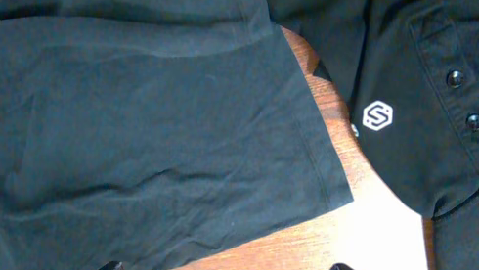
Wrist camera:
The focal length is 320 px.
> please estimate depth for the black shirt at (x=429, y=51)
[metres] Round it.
About 0.23 m
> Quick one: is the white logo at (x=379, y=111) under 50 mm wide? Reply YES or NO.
YES
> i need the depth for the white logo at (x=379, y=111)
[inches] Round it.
About 10 in
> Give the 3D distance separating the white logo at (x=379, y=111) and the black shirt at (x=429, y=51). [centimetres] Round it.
About 5 cm
